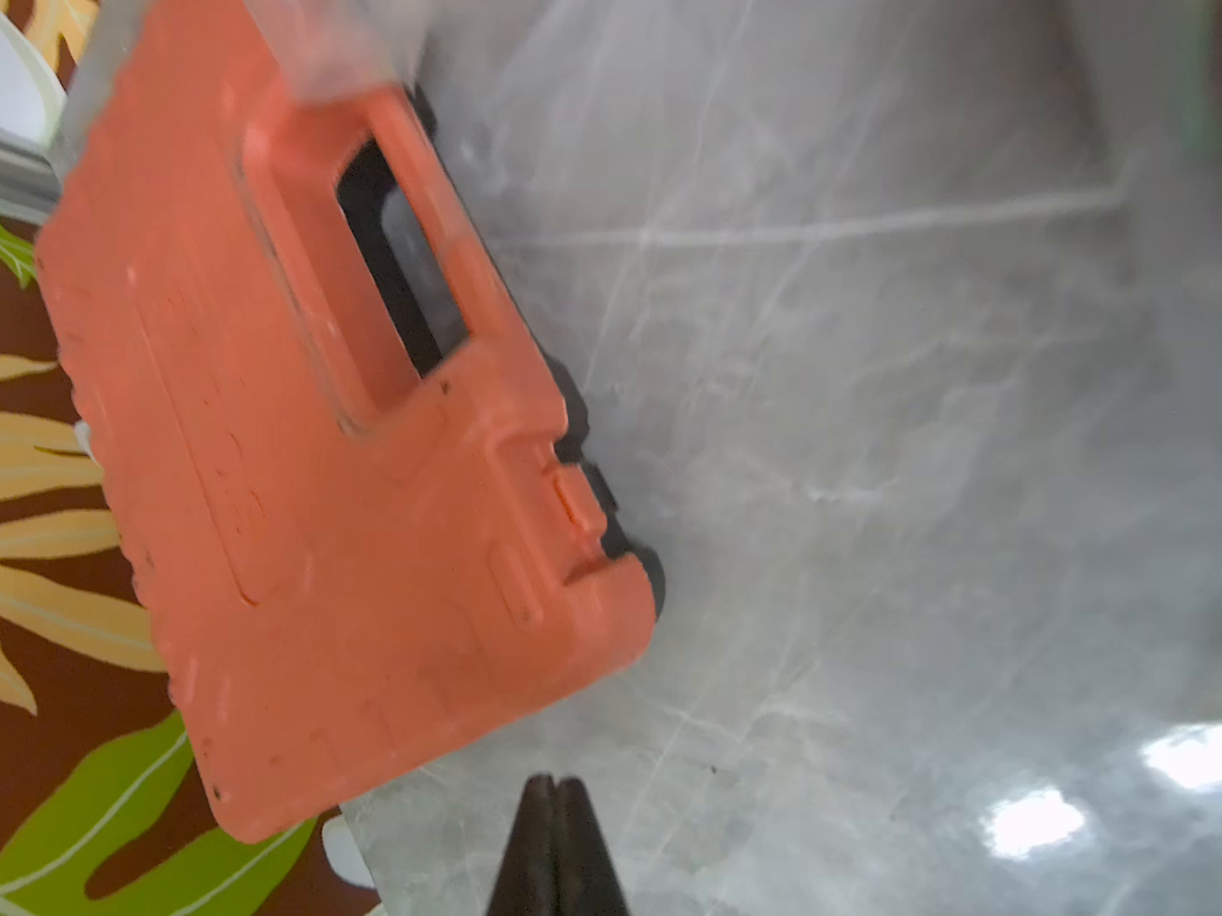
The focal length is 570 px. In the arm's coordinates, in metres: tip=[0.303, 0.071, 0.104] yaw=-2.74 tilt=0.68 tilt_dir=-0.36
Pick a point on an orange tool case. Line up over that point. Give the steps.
Orange tool case: at (387, 590)
Spot straight below the gripper: (707, 659)
Offset right in the picture ~ -0.075 m
Offset up in the picture ~ 0.023 m
Picture right, in the arm's axes = (cos(yaw), sin(yaw)) = (cos(-2.74), sin(-2.74)) = (-0.920, -0.391)
Picture up, in the arm's axes = (-sin(yaw), cos(yaw)) = (0.391, -0.920)
Move = offset right * picture right + offset up * picture up = -0.075 * (-0.920, -0.391) + 0.023 * (0.391, -0.920) = (0.078, 0.008) m
New position = tip + move = (0.303, 0.071) + (0.078, 0.008) = (0.381, 0.079) m
Distance to move = sqrt(0.078**2 + 0.008**2) = 0.078 m
Lined up already (within 0.02 m)? 0.078 >= 0.02, so no
